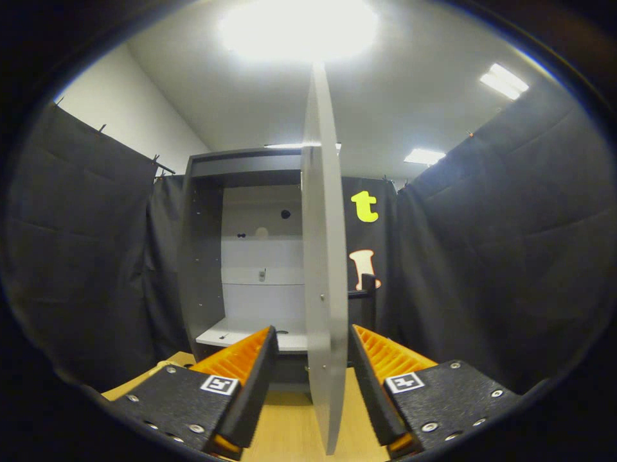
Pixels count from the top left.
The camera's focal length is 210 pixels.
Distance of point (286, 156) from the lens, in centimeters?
I'd say 59.6 centimeters.
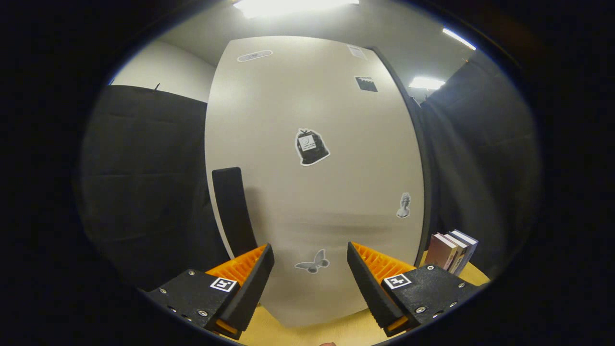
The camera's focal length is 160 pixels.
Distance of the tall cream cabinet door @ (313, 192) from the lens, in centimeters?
I'd say 20.1 centimeters.
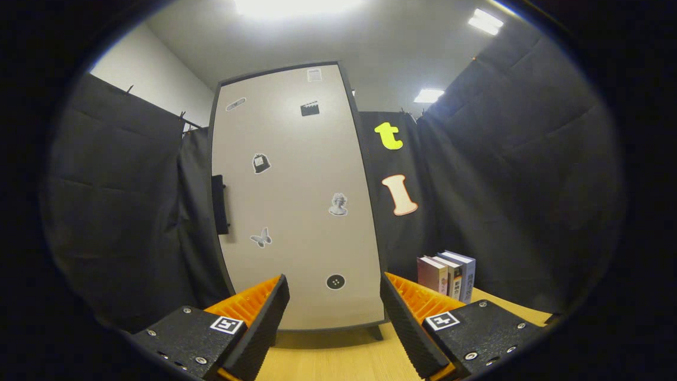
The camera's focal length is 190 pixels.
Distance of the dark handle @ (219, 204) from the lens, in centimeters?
I'd say 37.5 centimeters.
